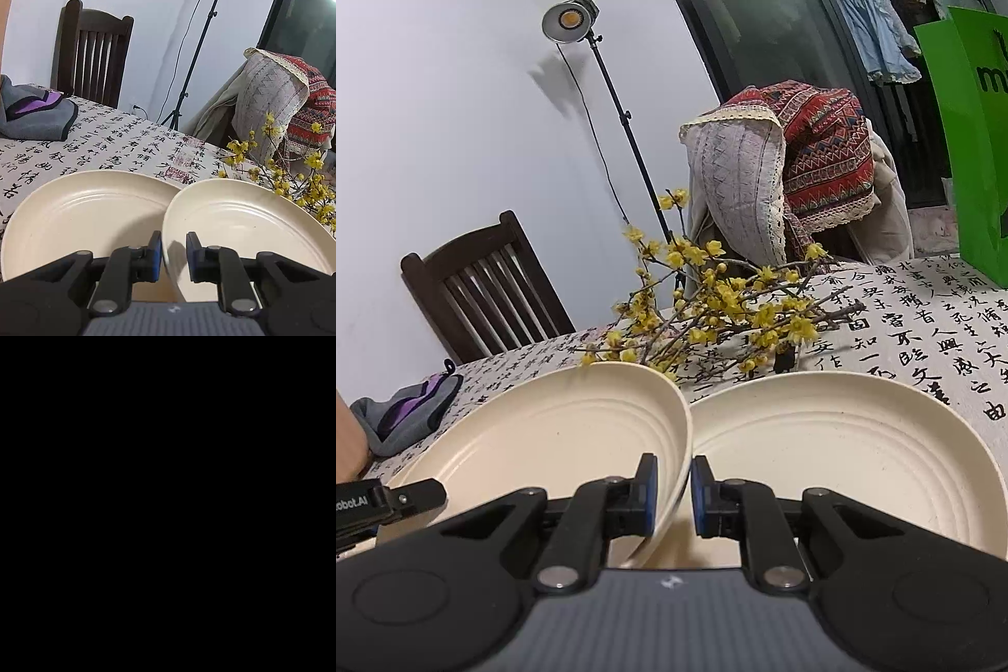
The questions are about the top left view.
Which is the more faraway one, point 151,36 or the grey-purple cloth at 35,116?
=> point 151,36
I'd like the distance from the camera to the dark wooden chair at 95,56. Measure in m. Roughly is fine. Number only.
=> 0.72
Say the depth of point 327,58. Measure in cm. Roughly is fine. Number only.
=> 143
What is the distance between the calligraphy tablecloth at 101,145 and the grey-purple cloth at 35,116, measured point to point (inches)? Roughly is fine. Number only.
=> 5
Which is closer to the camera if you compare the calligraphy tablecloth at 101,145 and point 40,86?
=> calligraphy tablecloth at 101,145
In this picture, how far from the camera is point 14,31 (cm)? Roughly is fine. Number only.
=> 38
